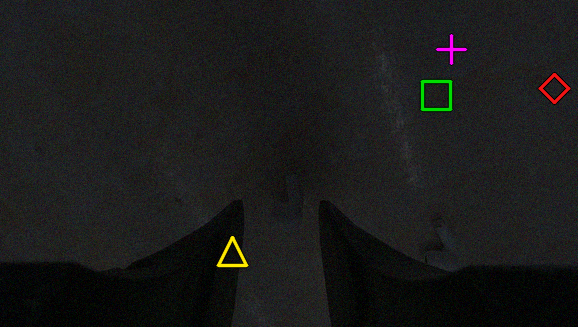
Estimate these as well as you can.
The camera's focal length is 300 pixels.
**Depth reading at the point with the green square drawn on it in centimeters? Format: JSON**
{"estimate_cm": 13.9}

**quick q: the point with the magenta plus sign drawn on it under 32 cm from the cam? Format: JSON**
{"estimate": true}

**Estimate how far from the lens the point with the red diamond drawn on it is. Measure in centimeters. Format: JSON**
{"estimate_cm": 13.3}

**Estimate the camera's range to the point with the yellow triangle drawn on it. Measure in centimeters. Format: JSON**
{"estimate_cm": 11.0}

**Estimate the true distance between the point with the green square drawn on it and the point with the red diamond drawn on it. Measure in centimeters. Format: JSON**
{"estimate_cm": 5.2}

